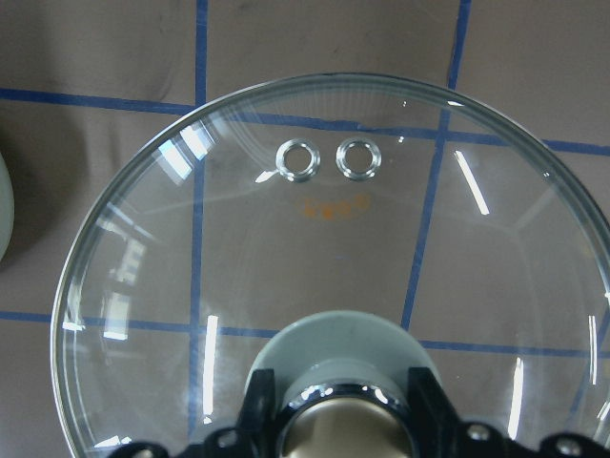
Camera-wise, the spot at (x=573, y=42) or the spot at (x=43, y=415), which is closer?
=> The spot at (x=573, y=42).
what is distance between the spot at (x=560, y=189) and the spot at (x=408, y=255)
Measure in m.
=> Roughly 0.272 m.
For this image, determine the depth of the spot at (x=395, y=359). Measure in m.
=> Roughly 0.154 m.
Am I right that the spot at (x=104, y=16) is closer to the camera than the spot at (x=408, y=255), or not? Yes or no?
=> Yes.
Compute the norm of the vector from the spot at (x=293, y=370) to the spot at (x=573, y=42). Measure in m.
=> Roughly 0.429 m.
